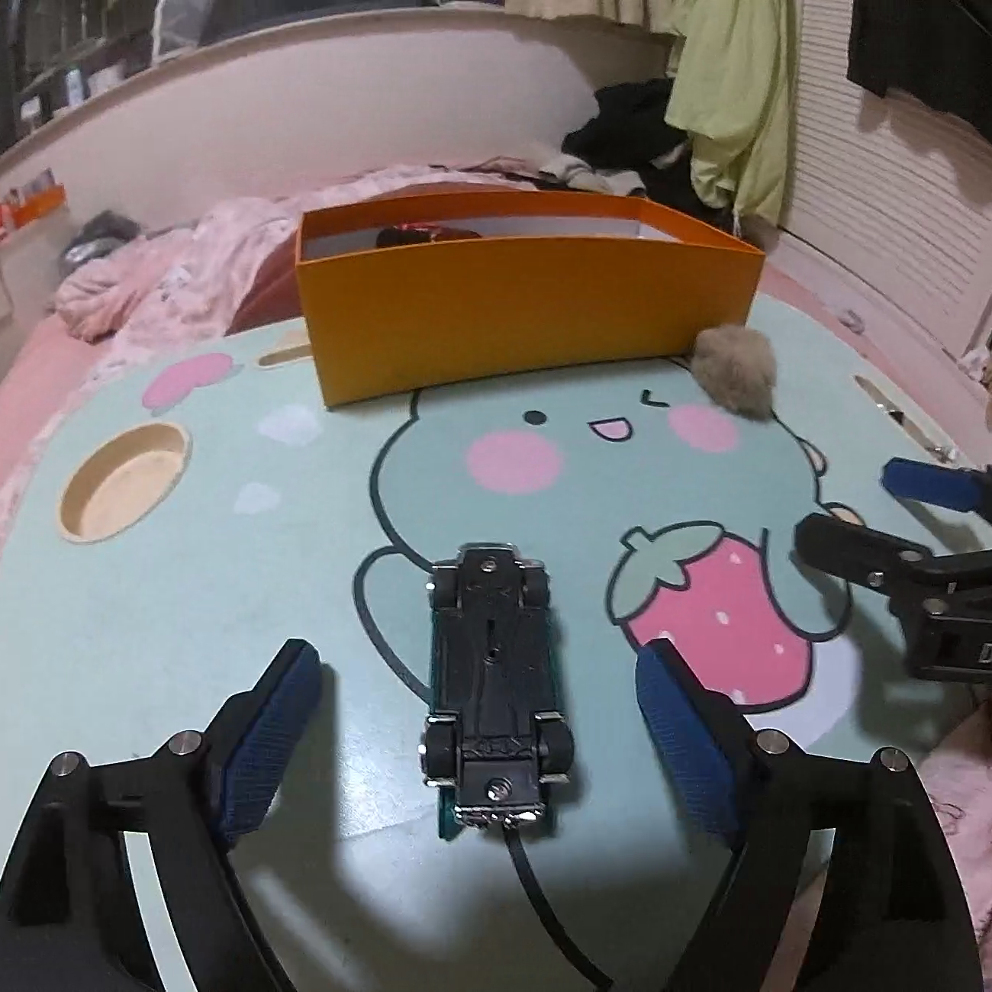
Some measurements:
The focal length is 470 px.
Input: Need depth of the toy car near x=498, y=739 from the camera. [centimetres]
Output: It's roughly 8.4 centimetres from the lens.
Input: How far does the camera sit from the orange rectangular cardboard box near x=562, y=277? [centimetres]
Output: About 17.4 centimetres.
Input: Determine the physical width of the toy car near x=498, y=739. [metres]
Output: Looks like 0.025 metres.
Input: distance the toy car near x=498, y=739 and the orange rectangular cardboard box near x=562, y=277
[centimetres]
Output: Close to 17.1 centimetres.
